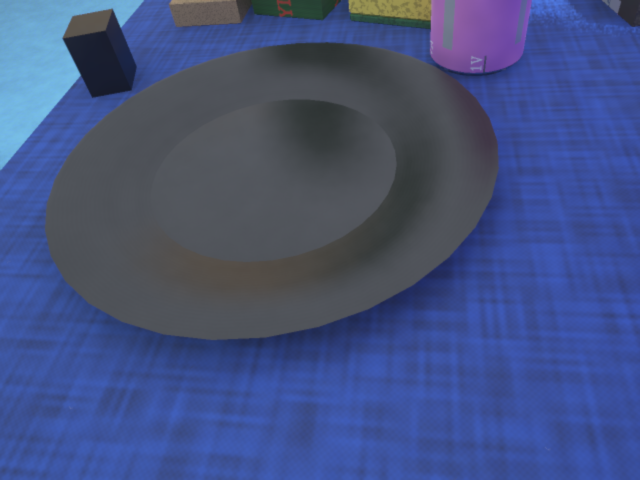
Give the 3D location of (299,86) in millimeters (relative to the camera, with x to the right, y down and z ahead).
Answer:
(-15, -111, 373)

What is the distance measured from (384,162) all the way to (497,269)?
0.317 feet

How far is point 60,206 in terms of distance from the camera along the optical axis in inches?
11.73

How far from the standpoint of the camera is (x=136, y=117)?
0.359 m

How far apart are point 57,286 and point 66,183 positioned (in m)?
0.069

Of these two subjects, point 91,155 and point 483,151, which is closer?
point 483,151

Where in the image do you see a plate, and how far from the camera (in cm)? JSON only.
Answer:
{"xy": [271, 190], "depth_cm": 30.4}

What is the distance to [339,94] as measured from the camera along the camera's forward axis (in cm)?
36.2

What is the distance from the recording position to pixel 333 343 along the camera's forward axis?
0.766ft

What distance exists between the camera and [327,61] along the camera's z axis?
380mm

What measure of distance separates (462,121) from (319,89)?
0.111 metres

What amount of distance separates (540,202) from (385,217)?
8.3 cm

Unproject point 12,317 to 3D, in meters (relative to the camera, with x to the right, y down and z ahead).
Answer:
(-0.159, 0.040, 0.268)

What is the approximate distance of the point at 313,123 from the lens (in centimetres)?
34.6

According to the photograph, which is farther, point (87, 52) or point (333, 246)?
point (87, 52)

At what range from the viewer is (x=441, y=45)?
363 millimetres

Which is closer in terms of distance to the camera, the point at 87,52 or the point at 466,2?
the point at 466,2

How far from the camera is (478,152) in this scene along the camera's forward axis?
285 mm
